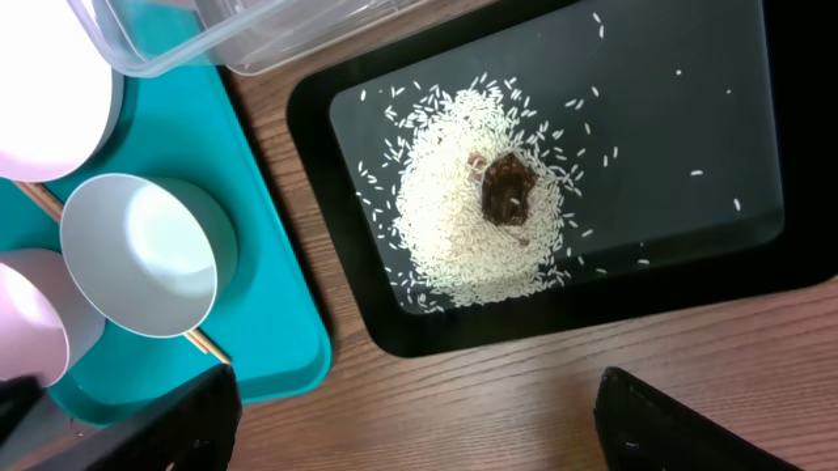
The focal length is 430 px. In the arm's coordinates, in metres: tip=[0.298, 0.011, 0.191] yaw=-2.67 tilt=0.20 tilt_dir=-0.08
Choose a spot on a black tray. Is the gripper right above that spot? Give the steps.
Black tray: pixel (726, 254)
Where the gripper would land: (467, 195)
Error right in the picture ≈ 0.159 m
Error up in the picture ≈ -0.032 m
Picture right, in the arm's axes = (cos(yaw), sin(yaw)) = (cos(-2.67), sin(-2.67)) = (-0.891, -0.454)
Picture up, in the arm's axes = (-sin(yaw), cos(yaw)) = (0.454, -0.891)
Move = error right × picture right + error up × picture up = 0.159 × (-0.891, -0.454) + (-0.032) × (0.454, -0.891) = (-0.156, -0.044) m
Goal = tip + move = (0.298, 0.011) + (-0.156, -0.044) = (0.142, -0.033) m
Length of the move = √((-0.156)² + (-0.044)²) = 0.162 m
Lined up (within 0.02 m)? 0.162 ≥ 0.02, so no
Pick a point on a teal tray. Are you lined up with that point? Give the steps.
Teal tray: pixel (178, 139)
Where the gripper would land: (467, 195)
Error right in the picture ≈ -0.210 m
Error up in the picture ≈ 0.031 m
Picture right, in the arm's axes = (cos(yaw), sin(yaw)) = (cos(-2.67), sin(-2.67)) = (-0.891, -0.454)
Picture up, in the arm's axes = (-sin(yaw), cos(yaw)) = (0.454, -0.891)
Move = error right × picture right + error up × picture up = -0.210 × (-0.891, -0.454) + 0.031 × (0.454, -0.891) = (0.201, 0.068) m
Goal = tip + move = (0.298, 0.011) + (0.201, 0.068) = (0.499, 0.079) m
Length of the move = √(0.201² + 0.068²) = 0.212 m
Lined up (within 0.02 m)? 0.212 ≥ 0.02, so no
